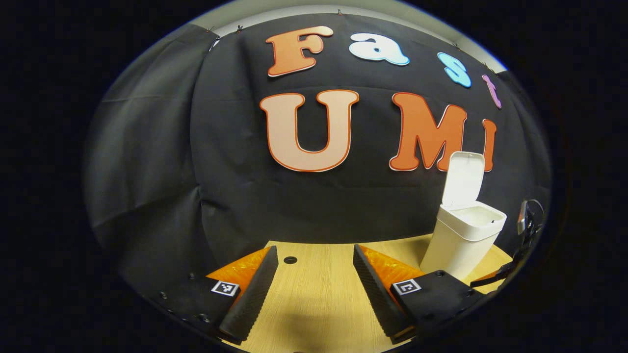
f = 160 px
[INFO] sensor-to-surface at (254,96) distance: 49cm
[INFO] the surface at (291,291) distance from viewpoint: 37cm
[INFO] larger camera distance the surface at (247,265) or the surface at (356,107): the surface at (356,107)
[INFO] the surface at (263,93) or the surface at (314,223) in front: the surface at (263,93)
